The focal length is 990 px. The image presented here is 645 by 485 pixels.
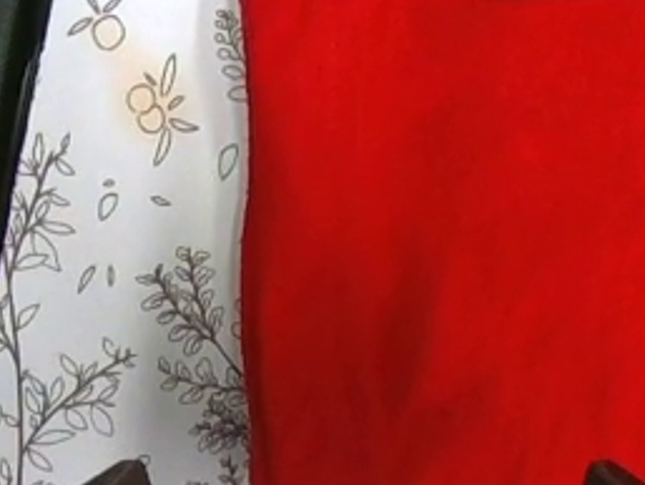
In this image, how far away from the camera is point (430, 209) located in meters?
0.185

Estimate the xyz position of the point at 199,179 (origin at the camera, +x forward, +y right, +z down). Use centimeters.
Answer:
(18.6, -2.2, -1.1)

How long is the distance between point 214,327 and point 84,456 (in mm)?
35

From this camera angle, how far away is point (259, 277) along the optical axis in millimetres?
184

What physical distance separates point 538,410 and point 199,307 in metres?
0.068

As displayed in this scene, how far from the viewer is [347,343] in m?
0.185

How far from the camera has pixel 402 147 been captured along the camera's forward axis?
185 millimetres

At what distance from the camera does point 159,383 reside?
18.8cm

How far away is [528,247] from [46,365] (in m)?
0.094

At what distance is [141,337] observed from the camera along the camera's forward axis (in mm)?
187

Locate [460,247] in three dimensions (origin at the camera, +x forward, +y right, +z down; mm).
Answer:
(186, 26, 1)

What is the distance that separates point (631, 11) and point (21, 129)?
11.4 centimetres

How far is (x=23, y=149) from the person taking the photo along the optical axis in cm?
18.3

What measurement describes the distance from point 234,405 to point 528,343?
0.058 meters

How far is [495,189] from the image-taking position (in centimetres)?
18.6

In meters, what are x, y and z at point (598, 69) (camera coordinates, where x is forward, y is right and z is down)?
(0.186, 0.052, -0.032)

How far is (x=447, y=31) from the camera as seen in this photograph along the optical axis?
0.604 feet

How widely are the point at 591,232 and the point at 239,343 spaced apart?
0.231 feet
